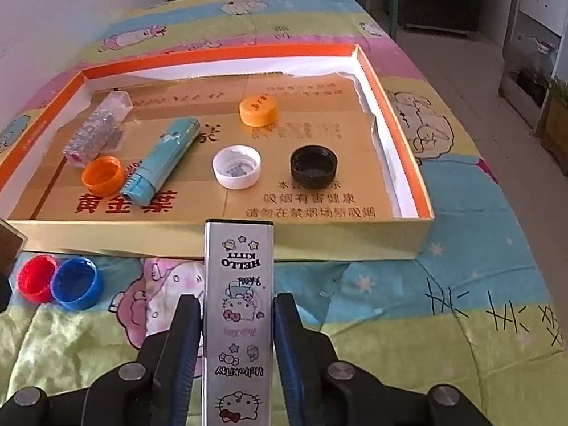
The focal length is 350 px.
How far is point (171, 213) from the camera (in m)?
0.218
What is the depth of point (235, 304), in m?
0.117
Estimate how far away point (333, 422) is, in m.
0.066
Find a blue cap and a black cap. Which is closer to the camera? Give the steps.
Blue cap: at (75, 282), depth ≈ 18.9 cm
Black cap: at (313, 163), depth ≈ 22.3 cm
Comparison: 18.9 < 22.3
Closer to the camera: blue cap
